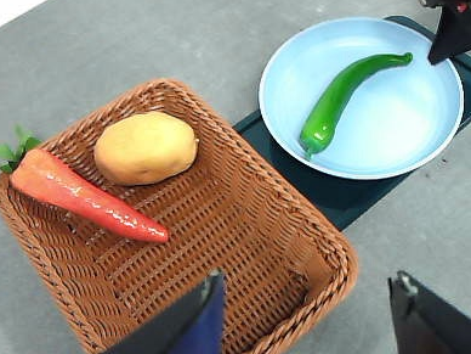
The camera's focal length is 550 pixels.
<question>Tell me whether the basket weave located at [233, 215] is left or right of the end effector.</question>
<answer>left</answer>
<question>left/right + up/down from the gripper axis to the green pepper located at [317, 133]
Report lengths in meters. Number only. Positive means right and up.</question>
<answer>(0.008, -0.071)</answer>
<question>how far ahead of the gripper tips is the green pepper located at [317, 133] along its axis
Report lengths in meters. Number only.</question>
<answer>0.395</answer>
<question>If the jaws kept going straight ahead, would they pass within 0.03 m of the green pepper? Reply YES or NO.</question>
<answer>NO</answer>
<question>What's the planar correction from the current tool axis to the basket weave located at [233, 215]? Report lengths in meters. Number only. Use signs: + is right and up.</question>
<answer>(-0.069, -0.137)</answer>
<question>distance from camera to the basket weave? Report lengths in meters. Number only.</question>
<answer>0.508</answer>
